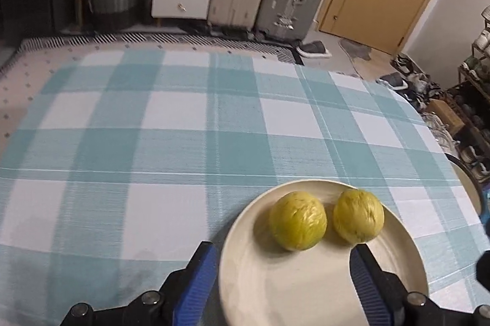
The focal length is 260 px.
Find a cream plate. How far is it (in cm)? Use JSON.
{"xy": [294, 313], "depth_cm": 18.9}
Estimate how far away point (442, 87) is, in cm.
182.4
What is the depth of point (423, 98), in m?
1.664
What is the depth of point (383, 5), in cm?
175.9
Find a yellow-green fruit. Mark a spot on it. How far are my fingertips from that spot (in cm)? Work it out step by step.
Where the fingertips would meet: pixel (283, 246), depth: about 13.1 cm
Yellow-green fruit: pixel (298, 222), depth: about 19.2 cm
Ahead = object depth - fingertip depth = 19.2 - 13.1 = 6.1 cm
Right of the fingertips: about 1.1 cm
Down from the fingertips: about -0.3 cm
Total distance = sqrt(ahead^2 + right^2 + down^2) = sqrt(6.1^2 + 1.1^2 + (-0.3)^2) = 6.2 cm
